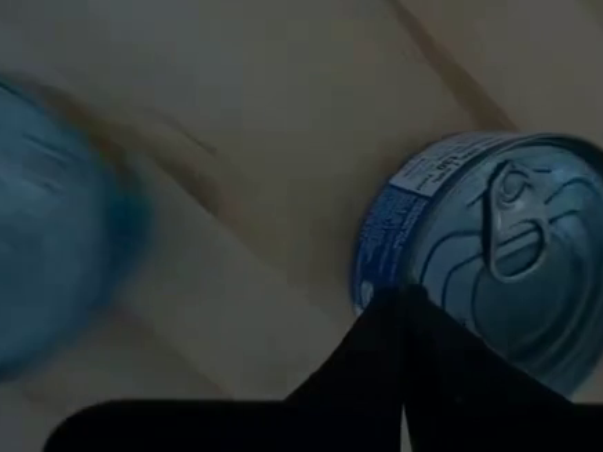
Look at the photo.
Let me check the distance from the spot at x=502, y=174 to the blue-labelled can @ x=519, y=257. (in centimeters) 2.6 centimeters.
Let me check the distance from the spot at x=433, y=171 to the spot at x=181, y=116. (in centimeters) 8.2 centimeters.
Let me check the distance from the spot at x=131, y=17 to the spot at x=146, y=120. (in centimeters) 3.1 centimeters.
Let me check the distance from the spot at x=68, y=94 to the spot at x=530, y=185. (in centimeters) 14.1 centimeters.
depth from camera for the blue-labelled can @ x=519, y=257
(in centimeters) 12.3 centimeters.
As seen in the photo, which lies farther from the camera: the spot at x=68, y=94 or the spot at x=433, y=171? The spot at x=68, y=94.
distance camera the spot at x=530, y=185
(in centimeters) 11.7 centimeters.
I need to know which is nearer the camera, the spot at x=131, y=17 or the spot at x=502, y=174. The spot at x=502, y=174.
